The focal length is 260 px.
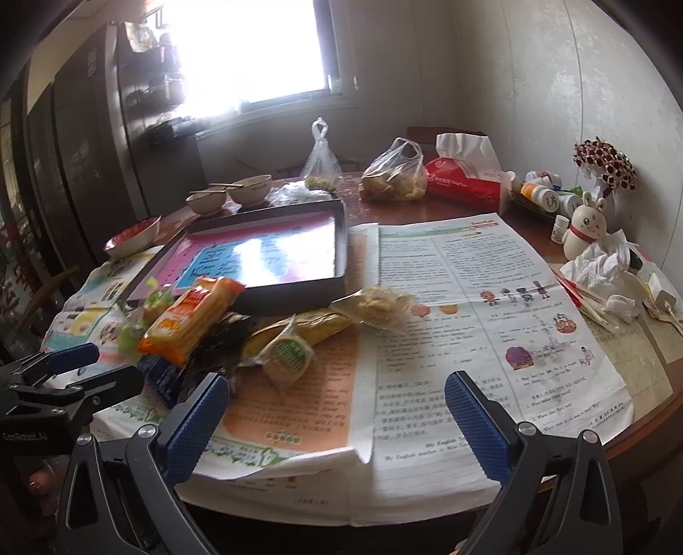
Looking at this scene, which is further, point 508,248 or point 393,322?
point 508,248

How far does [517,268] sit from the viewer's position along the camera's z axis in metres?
0.27

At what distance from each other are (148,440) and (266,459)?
0.11 meters

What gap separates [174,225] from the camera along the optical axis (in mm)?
591

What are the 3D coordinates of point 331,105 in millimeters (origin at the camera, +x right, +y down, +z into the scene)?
(-40, -1007, 1096)

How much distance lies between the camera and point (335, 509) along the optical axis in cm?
12.1

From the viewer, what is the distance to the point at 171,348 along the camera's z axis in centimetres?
16.2

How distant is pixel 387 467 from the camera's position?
0.14m

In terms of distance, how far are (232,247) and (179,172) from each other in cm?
106.1

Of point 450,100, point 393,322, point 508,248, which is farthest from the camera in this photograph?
point 450,100

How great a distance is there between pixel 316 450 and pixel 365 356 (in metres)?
0.09

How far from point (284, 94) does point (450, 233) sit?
1352 millimetres

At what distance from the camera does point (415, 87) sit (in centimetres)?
99.8

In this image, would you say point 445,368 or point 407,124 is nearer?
point 445,368

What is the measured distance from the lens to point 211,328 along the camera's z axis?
0.20 metres

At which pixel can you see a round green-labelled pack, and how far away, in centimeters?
(288, 354), 18.5 centimeters

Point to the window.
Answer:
(243, 51)

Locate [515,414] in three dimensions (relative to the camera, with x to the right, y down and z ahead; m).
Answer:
(0.131, 0.086, 0.148)

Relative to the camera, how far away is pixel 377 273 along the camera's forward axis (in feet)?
0.98
